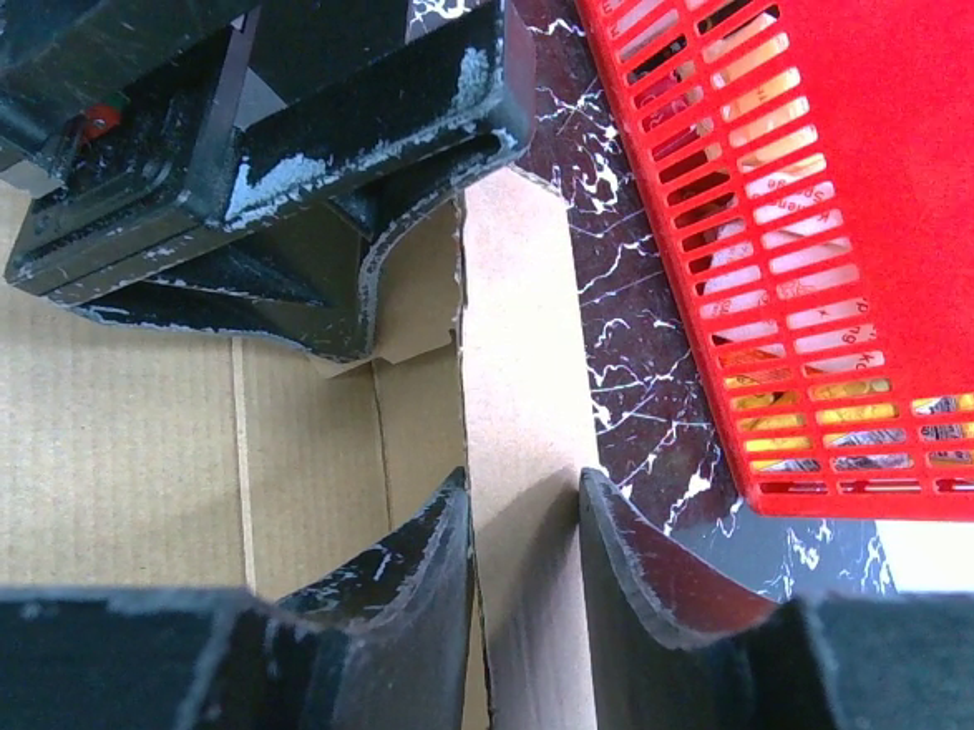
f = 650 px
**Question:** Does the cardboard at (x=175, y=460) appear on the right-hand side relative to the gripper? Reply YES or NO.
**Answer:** NO

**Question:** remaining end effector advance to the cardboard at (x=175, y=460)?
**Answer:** approximately 0.016 metres

